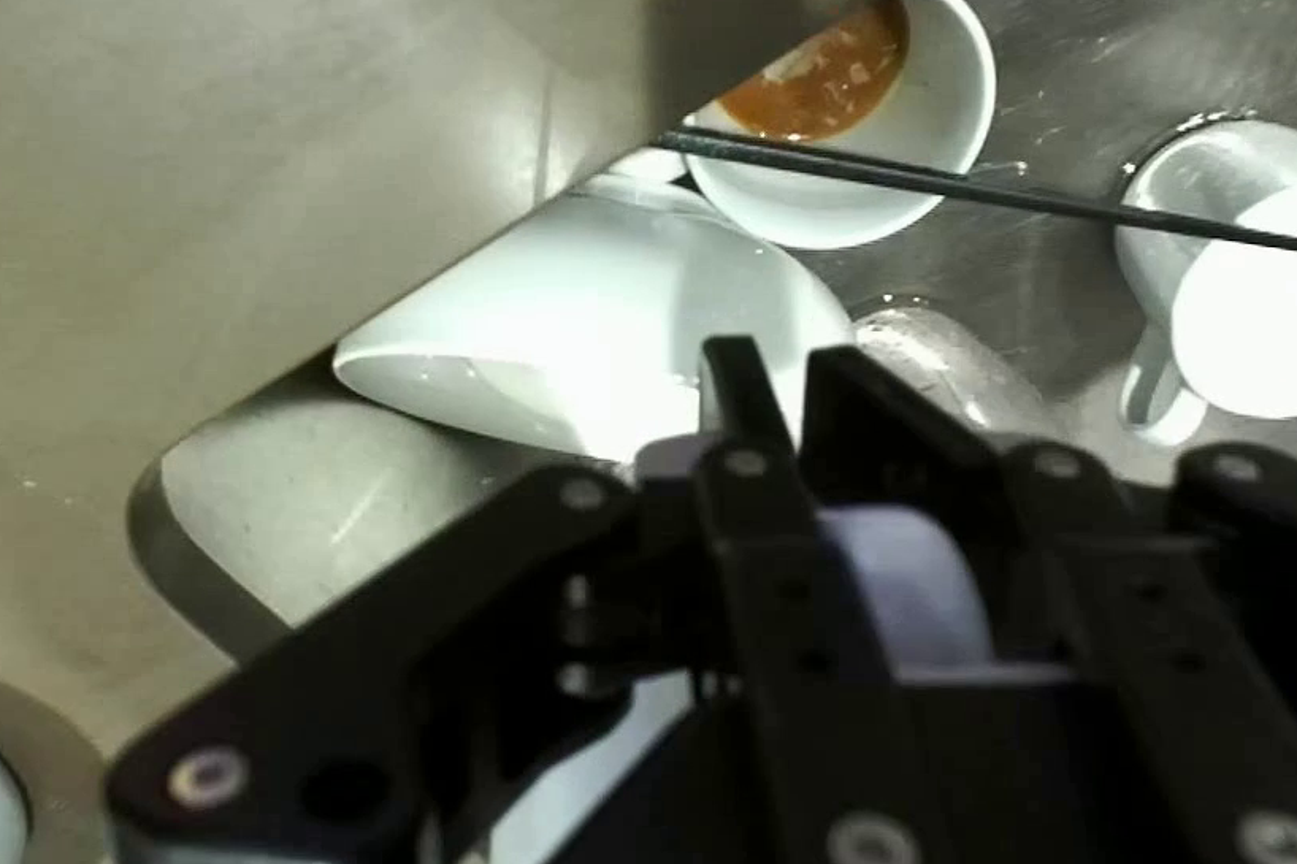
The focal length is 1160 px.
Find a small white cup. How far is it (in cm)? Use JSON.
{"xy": [1286, 332], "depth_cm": 37.5}
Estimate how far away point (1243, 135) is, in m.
0.39
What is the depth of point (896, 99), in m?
0.38
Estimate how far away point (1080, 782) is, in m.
0.09
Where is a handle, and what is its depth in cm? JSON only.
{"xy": [1159, 403], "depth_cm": 39.7}
